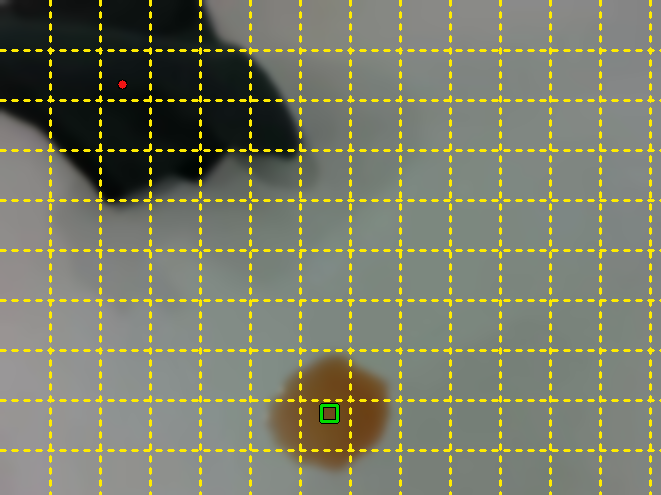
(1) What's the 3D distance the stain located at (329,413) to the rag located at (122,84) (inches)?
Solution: 5.4 inches
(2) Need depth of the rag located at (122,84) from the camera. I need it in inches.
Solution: 12.9 inches
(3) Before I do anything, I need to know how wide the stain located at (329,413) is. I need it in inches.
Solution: 1.5 inches
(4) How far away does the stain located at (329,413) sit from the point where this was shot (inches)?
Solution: 12.2 inches
